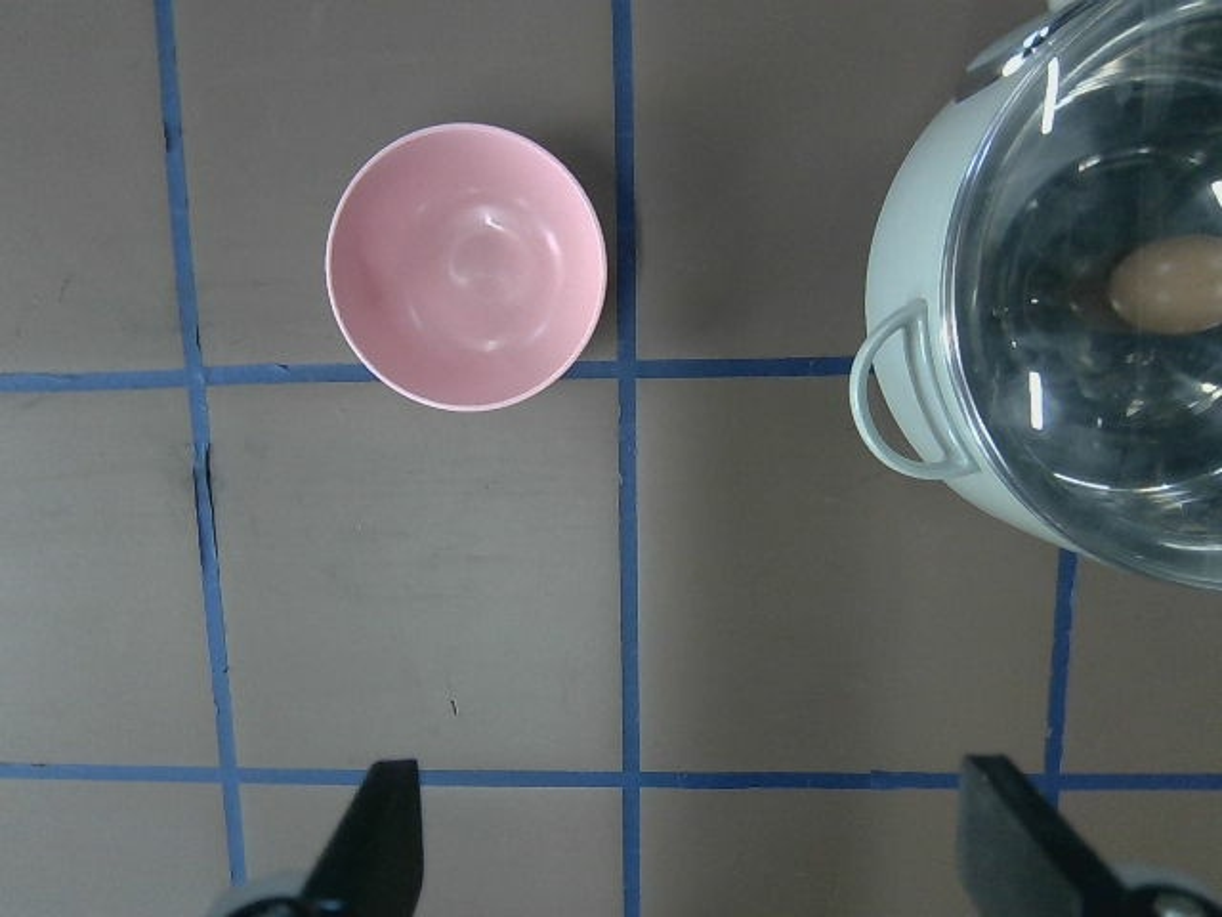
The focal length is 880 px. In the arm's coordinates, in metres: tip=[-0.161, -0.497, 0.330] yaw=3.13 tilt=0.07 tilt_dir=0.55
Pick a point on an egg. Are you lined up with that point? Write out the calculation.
Egg: at (1165, 287)
Where the gripper would land: (673, 481)
Gap right in the picture ≈ 0.217 m
Gap up in the picture ≈ 0.099 m
Picture right, in the arm's axes = (cos(yaw), sin(yaw)) = (cos(3.13), sin(3.13)) = (-1.000, 0.012)
Picture up, in the arm's axes = (-sin(yaw), cos(yaw)) = (-0.012, -1.000)
Move = gap right × picture right + gap up × picture up = 0.217 × (-1.000, 0.012) + 0.099 × (-0.012, -1.000) = (-0.218, -0.096) m
New position = tip + move = (-0.161, -0.497) + (-0.218, -0.096) = (-0.379, -0.593) m
Distance to move = √((-0.218)² + (-0.096)²) = 0.238 m
Lined up (within 0.02 m)? 0.238 ≥ 0.02, so no
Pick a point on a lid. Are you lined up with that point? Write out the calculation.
Lid: at (1083, 253)
Where the gripper would land: (673, 481)
Gap right in the picture ≈ 0.192 m
Gap up in the picture ≈ 0.115 m
Picture right, in the arm's axes = (cos(yaw), sin(yaw)) = (cos(3.13), sin(3.13)) = (-1.000, 0.012)
Picture up, in the arm's axes = (-sin(yaw), cos(yaw)) = (-0.012, -1.000)
Move = gap right × picture right + gap up × picture up = 0.192 × (-1.000, 0.012) + 0.115 × (-0.012, -1.000) = (-0.193, -0.113) m
New position = tip + move = (-0.161, -0.497) + (-0.193, -0.113) = (-0.354, -0.610) m
Distance to move = √((-0.193)² + (-0.113)²) = 0.224 m
Lined up (within 0.02 m)? 0.224 ≥ 0.02, so no
